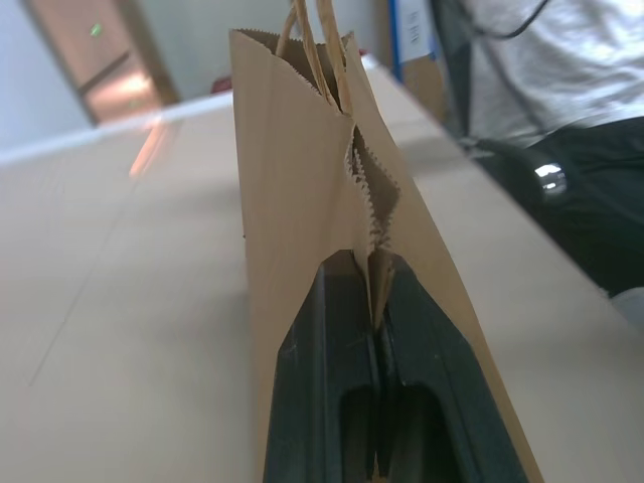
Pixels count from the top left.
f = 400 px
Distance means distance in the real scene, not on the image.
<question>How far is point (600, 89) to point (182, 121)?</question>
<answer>Approximately 0.789 m.</answer>
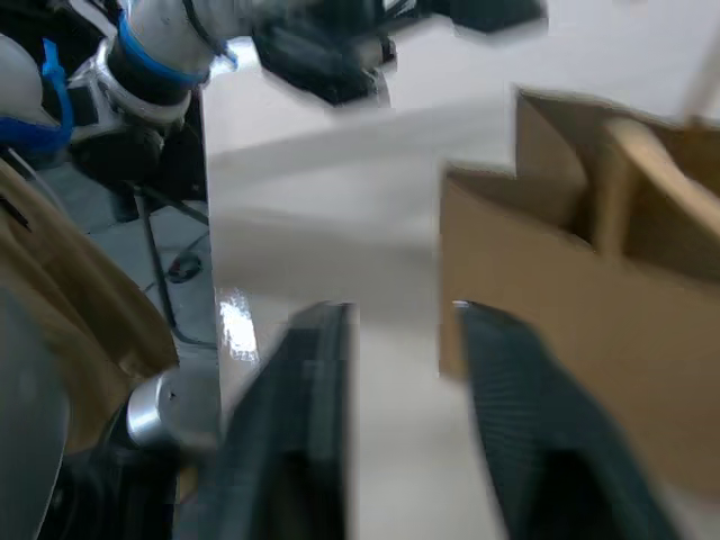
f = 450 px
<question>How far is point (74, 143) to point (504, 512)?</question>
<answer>Approximately 0.354 m.</answer>
